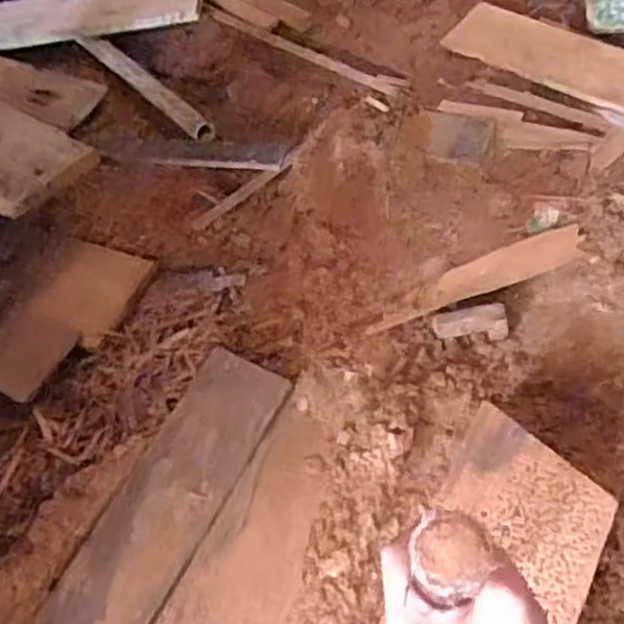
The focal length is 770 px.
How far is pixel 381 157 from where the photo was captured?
2.974ft

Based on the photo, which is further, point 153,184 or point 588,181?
point 153,184

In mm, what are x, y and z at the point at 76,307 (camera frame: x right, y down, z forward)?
(-237, -7, 826)

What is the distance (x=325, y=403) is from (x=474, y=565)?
36.3 cm

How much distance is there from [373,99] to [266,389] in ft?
1.434

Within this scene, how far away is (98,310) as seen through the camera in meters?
0.831

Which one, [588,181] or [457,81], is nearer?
[588,181]

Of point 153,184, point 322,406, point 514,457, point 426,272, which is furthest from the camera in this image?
point 153,184

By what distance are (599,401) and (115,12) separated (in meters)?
0.842

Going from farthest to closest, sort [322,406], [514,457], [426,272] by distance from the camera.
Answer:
[426,272], [322,406], [514,457]

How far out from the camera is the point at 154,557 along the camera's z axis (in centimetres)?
65.2

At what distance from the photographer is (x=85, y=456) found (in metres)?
0.740

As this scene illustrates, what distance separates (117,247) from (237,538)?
1.240ft

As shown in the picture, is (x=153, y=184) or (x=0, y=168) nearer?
(x=0, y=168)

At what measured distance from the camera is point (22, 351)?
0.805 metres

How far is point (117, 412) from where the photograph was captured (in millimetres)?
752

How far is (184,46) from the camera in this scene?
1060 mm

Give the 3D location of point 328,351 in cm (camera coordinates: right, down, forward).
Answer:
(1.8, 3.7, 75.6)

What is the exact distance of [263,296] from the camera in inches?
31.93

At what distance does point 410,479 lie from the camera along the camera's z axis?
682mm

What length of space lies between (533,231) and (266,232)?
0.963ft

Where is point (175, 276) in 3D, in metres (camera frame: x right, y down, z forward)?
(-0.143, -0.041, 0.852)

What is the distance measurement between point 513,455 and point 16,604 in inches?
15.97
